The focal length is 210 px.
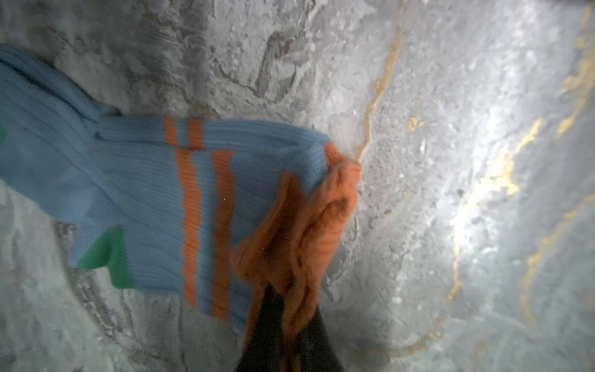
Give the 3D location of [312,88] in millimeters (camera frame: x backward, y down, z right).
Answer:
(-87, -34, 8)

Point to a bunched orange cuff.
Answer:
(325, 209)

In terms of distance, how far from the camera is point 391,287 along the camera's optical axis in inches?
3.53

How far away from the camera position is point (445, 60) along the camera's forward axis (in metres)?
0.071

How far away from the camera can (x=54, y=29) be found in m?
0.135

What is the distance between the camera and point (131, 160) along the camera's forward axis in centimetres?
12.1

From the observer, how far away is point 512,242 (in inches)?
2.87

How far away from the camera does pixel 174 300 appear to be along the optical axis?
0.140 metres

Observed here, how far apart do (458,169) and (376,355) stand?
86 millimetres

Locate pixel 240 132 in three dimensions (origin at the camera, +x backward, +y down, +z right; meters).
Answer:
(-0.098, -0.019, -0.025)

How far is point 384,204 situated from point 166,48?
0.419 ft

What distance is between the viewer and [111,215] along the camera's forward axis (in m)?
0.136

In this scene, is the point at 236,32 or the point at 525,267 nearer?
the point at 525,267

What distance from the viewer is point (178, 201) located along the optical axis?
11.5 cm

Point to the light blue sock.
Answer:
(154, 193)

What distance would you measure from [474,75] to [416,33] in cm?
2.3

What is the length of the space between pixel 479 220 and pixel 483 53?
0.053 metres

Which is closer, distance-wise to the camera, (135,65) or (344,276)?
(344,276)

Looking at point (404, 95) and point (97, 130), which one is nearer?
point (404, 95)
